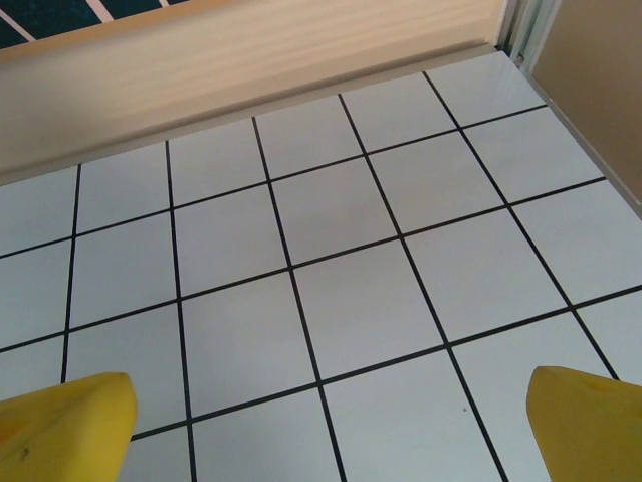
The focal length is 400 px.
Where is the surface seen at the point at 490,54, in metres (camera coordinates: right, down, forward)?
(0.194, -0.213, 0.453)

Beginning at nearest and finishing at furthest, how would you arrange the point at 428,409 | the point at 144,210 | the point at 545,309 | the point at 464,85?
the point at 428,409
the point at 545,309
the point at 144,210
the point at 464,85

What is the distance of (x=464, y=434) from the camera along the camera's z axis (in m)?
0.266

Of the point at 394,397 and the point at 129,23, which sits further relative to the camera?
the point at 129,23

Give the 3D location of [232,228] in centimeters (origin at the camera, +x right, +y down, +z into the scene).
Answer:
(-8.3, -1.1, 37.1)

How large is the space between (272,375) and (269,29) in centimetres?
33.9

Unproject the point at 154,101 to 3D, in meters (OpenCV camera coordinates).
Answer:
(-0.184, -0.154, 0.437)

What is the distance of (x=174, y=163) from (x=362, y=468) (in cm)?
33.8

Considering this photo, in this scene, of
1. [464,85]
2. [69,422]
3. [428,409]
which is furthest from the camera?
[464,85]

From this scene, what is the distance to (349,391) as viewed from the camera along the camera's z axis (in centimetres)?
28.7

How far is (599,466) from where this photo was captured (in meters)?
0.070

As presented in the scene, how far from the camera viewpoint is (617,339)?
0.285 m

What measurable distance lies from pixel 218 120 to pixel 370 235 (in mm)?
227

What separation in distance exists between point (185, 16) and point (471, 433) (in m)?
0.431

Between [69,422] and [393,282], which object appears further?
[393,282]

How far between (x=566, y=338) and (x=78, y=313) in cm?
39.7

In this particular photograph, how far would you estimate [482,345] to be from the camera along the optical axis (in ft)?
0.964

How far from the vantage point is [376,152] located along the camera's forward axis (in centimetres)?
40.2

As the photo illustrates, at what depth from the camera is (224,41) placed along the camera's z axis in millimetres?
408

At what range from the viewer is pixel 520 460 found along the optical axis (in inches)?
10.02

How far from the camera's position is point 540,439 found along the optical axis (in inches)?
3.55

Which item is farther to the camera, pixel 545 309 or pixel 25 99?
pixel 25 99

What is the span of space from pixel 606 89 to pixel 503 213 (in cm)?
18.0
